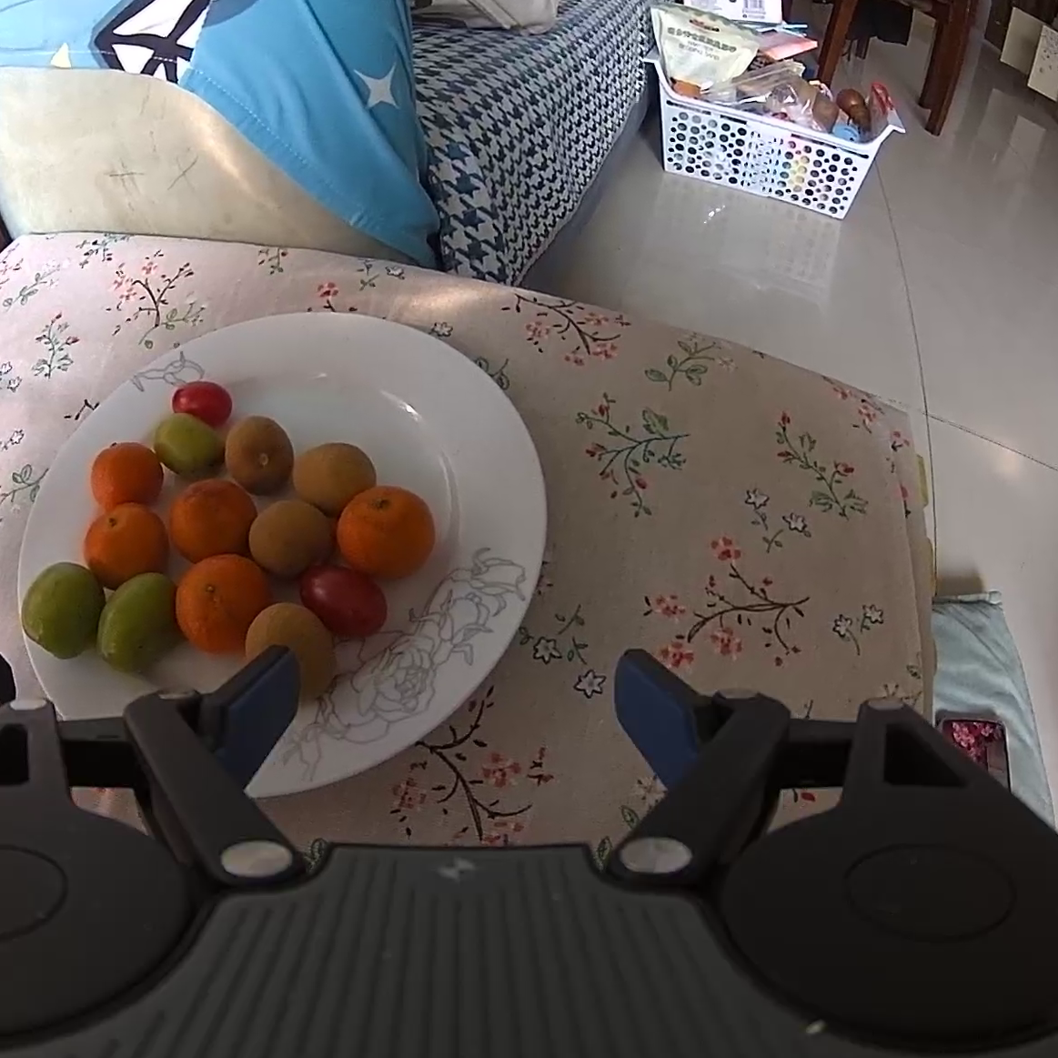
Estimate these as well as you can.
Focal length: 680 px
### Quick one: is the orange located at x=385, y=527 under 2 centimetres wide? Reply YES or NO.
NO.

### The tomato located at x=339, y=597 — how long is it? Roughly is fine. Reply in plain English.
Around 3 centimetres, longest side.

### Tell me which of the white plate and the tomato located at x=339, y=597 sits nearer to the lens. Reply in plain English.
The nearer one is the tomato.

### Tell me if the tomato located at x=339, y=597 would slide into a 4.4 centimetres opening without touching the sides. Reply YES or NO.
YES.

### Say the depth of the orange located at x=385, y=527. Roughly is fine. Reply in plain English.
21 centimetres or so.

